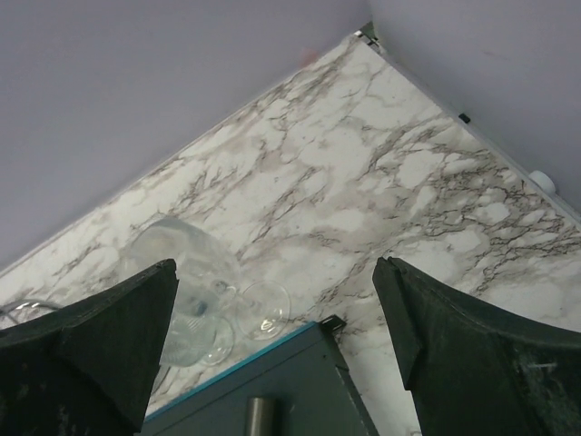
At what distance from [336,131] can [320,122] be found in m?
0.033

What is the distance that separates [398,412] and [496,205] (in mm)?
223

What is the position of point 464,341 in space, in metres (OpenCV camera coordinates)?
(0.038, 0.027, 0.079)

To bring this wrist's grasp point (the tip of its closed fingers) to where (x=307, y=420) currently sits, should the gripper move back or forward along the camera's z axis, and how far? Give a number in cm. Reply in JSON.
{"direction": "forward", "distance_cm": 14.8}

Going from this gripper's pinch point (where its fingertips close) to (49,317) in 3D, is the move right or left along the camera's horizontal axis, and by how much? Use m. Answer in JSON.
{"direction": "left", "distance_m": 0.056}

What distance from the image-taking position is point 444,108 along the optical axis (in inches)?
17.45

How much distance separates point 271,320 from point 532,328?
344 mm

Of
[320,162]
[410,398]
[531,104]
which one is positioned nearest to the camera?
[410,398]

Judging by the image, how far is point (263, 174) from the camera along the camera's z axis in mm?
501

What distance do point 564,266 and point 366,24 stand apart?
0.460 m

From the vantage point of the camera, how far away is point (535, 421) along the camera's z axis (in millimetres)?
60

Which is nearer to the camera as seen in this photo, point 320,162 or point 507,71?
point 507,71

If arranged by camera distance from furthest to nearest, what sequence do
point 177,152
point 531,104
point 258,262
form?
point 177,152, point 258,262, point 531,104

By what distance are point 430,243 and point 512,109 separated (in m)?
0.164

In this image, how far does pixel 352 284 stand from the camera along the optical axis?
38.2 cm

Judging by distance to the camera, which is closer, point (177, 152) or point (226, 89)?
point (226, 89)

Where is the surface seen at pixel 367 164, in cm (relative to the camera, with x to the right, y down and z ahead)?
(9.2, -6.9, 44.3)

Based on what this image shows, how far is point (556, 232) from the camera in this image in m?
0.329

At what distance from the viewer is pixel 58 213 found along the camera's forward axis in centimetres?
61.2

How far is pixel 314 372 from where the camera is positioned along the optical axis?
0.312 meters

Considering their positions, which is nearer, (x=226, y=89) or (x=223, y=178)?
(x=223, y=178)

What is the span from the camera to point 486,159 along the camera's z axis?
0.387 metres

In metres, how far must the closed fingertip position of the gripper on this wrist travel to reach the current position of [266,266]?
0.287

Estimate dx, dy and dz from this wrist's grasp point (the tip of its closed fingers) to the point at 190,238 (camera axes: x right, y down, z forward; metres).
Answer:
(-0.071, -0.006, 0.117)

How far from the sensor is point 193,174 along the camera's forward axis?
1.835 feet

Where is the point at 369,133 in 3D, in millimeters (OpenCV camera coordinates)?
(100, -112, 462)

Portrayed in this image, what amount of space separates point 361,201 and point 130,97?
36.9cm
